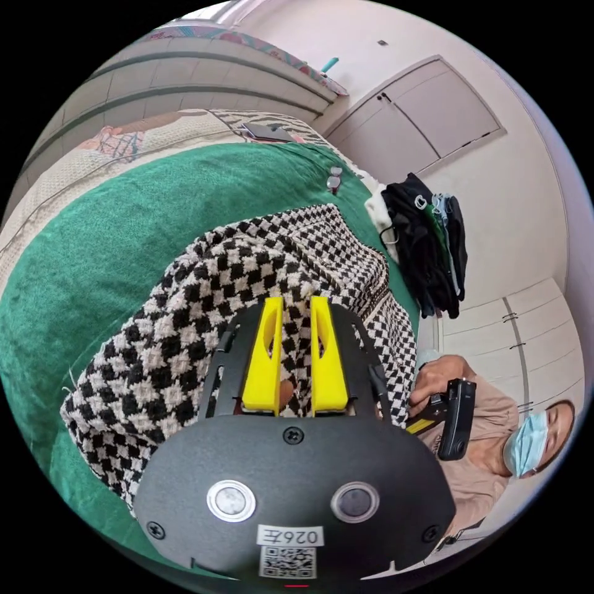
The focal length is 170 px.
Report the depth value at point 322,393.
(A) 6.6 centimeters (B) 4.3 centimeters (C) 10.3 centimeters
(A)
Is point 357,404 more than 8 centimeters from where the picture was taken?
(A) Yes (B) No
(B)
How far does point 231,440 lie from the point of view of this shot?
(A) 9.4 centimeters (B) 4.3 centimeters
(B)
How far from the camera would you say point 240,362 is?
(A) 7.7 centimeters (B) 4.2 centimeters
(A)
